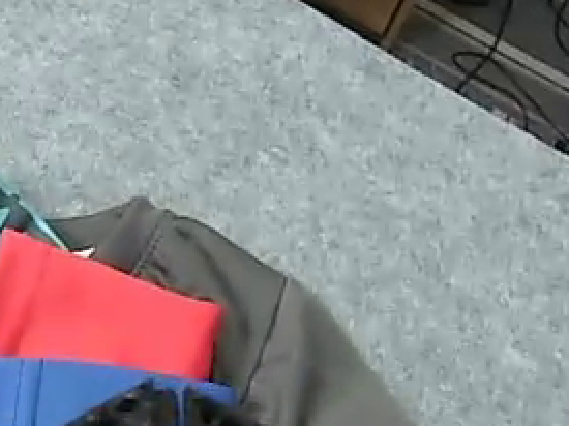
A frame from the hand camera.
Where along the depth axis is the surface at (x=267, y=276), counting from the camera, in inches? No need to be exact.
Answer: 15 in
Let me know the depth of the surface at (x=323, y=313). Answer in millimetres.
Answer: 384 mm
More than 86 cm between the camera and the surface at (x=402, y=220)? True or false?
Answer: False
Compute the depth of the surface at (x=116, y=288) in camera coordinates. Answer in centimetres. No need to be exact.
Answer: 32 cm
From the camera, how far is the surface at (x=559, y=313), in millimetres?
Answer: 406 mm
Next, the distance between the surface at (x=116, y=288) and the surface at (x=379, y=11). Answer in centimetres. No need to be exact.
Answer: 100 cm
